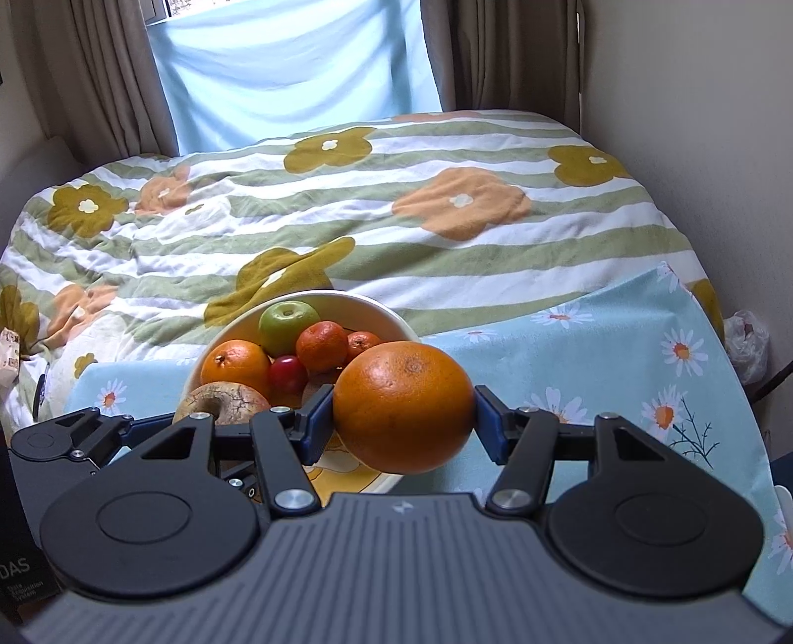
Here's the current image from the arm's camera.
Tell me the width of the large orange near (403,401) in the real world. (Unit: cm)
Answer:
5 cm
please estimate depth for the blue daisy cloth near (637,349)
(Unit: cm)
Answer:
28 cm
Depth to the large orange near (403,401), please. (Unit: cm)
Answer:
11 cm
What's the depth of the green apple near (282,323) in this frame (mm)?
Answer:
273 mm
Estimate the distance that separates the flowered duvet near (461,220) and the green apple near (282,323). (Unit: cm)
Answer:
51 cm
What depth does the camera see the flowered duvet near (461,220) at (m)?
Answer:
0.70 m
